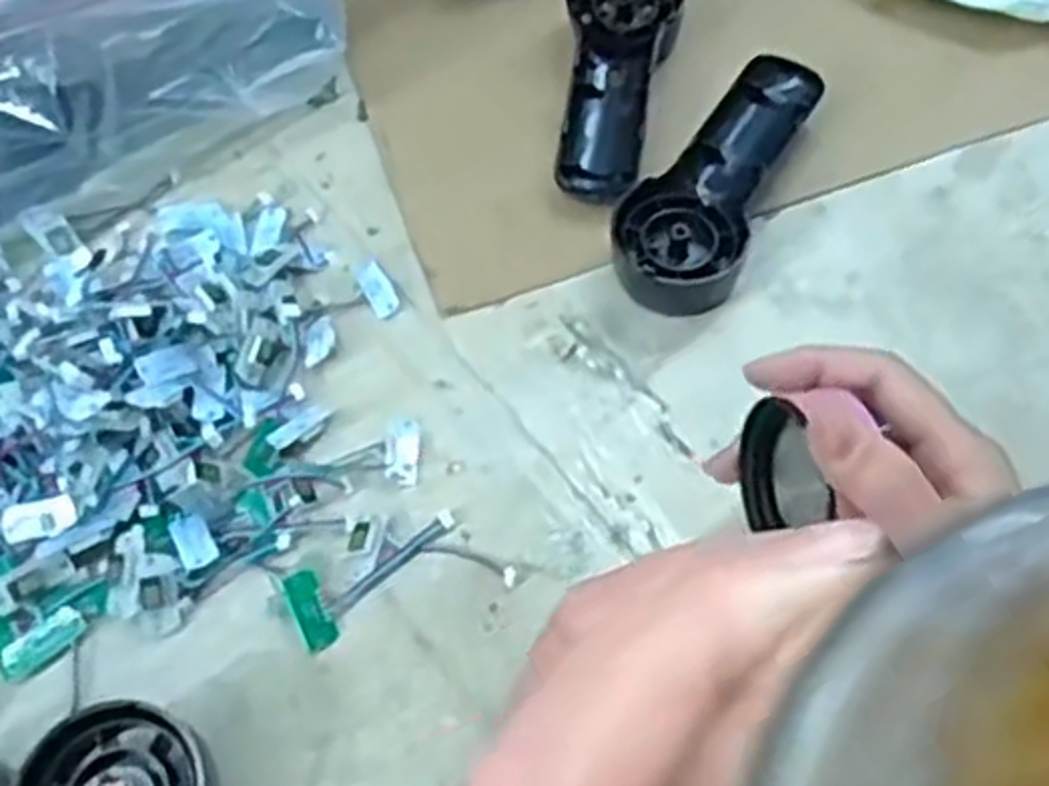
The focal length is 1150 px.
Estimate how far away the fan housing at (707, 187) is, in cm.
55.2
